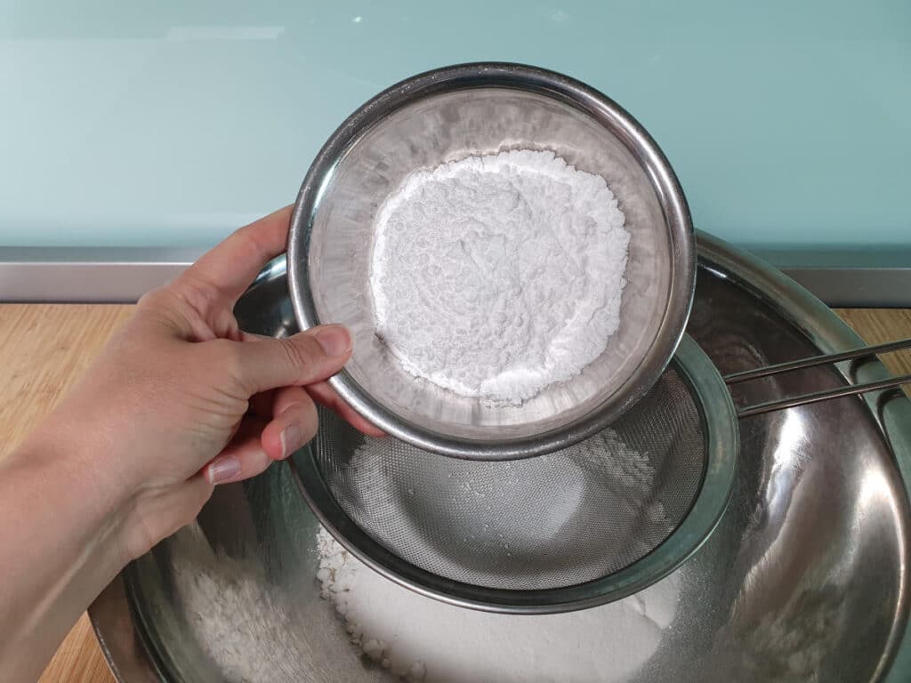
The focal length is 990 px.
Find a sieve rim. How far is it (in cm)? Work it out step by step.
Location: (576, 594)
Opposite edges: (362, 561), (733, 473)
Size in pixels = √((733 - 362)² + (561 - 473)²) = 381 px
Real size ≈ 16.1 cm
Depth = focal length × real size / size in pixels = 990 × 16.1 / 381 = 41.8 cm
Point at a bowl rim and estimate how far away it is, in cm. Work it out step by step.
Location: (568, 98)
Opposite edges: (369, 100), (640, 398)
Size in pixels = √((640 - 369)² + (398 - 100)²) = 403 px
Real size ≈ 15.9 cm
Depth = focal length × real size / size in pixels = 990 × 15.9 / 403 = 39.1 cm
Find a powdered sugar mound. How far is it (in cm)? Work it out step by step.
Location: (499, 272)
Opposite edges: (377, 324), (623, 221)
Size in pixels = √((623 - 377)² + (324 - 221)²) = 267 px
Real size ≈ 10.9 cm
Depth = focal length × real size / size in pixels = 990 × 10.9 / 267 = 40.4 cm
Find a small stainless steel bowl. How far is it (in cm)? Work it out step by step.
Location: (457, 135)
Opposite edges: (334, 135), (659, 373)
Size in pixels = √((659 - 334)² + (373 - 135)²) = 403 px
Real size ≈ 16.5 cm
Depth = focal length × real size / size in pixels = 990 × 16.5 / 403 = 40.5 cm
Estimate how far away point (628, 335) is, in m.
0.407
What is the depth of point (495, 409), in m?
0.412
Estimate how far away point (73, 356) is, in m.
0.573
